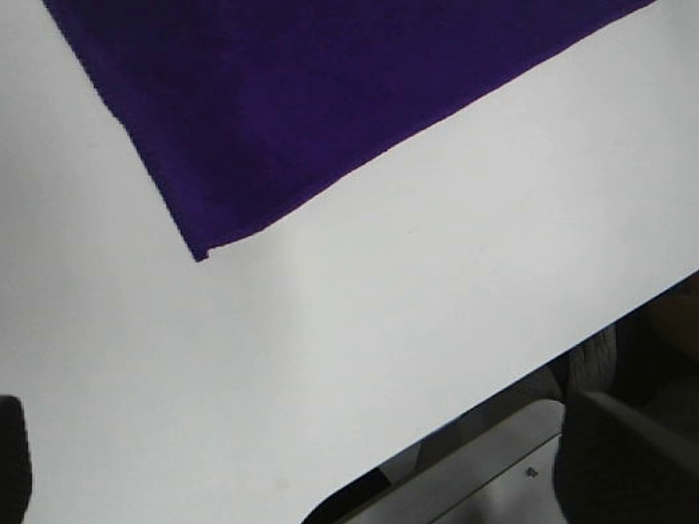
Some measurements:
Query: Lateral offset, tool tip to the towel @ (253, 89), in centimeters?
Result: 1.3 cm left
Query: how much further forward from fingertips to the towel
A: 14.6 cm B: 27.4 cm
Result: A: 14.6 cm
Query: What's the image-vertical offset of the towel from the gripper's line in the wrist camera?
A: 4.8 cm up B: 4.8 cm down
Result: A: 4.8 cm up
